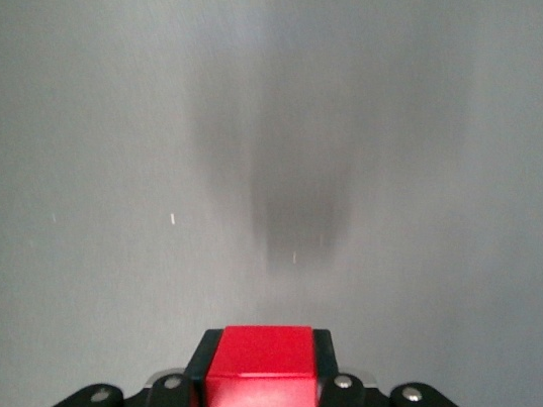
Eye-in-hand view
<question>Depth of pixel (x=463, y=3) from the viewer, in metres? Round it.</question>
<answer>0.20 m, roughly.</answer>
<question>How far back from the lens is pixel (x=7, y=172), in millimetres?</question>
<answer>Looks like 210 mm.</answer>
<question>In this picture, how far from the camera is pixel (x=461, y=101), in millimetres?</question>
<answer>Close to 207 mm.</answer>
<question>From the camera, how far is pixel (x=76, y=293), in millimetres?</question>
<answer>222 mm from the camera.</answer>
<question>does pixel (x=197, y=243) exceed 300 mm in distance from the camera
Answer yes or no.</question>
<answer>No</answer>
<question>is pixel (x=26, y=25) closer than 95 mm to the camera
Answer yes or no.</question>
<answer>No</answer>
